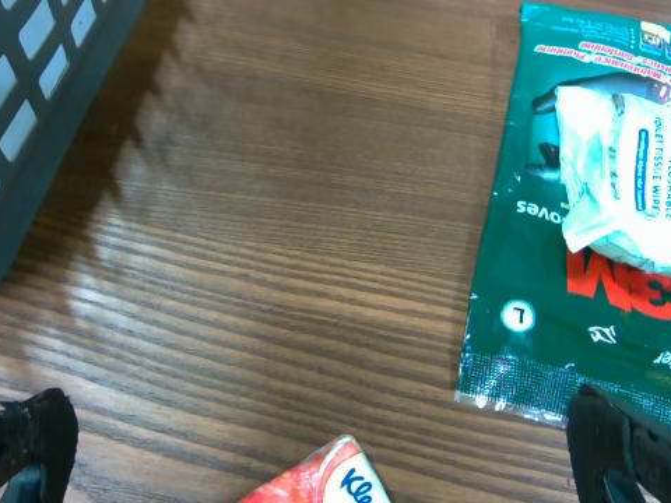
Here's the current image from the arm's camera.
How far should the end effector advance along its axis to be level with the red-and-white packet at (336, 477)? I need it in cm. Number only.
5
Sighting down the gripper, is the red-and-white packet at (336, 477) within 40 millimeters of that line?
No.
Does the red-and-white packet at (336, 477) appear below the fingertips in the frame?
Yes.
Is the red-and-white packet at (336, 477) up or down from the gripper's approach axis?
down
